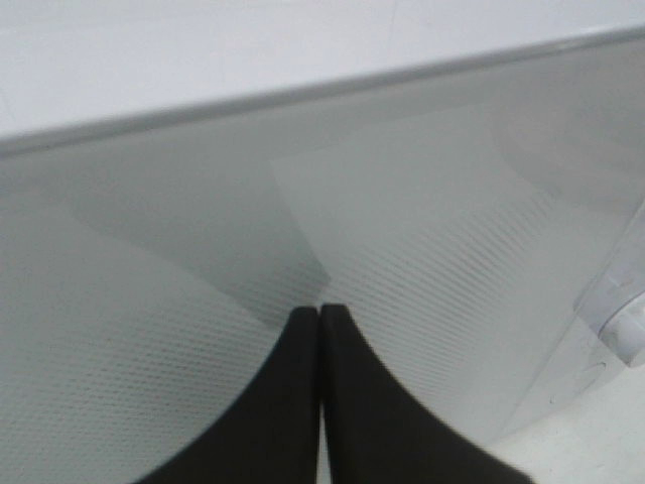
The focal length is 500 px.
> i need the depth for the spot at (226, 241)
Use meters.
Roughly 0.109 m.
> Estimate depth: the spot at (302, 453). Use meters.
Roughly 0.066 m.
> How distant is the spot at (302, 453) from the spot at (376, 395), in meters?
Roughly 0.018 m.
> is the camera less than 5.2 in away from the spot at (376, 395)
Yes.
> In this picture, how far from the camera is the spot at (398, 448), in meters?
Roughly 0.065 m.
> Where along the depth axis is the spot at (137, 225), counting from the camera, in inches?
Roughly 3.8 in.
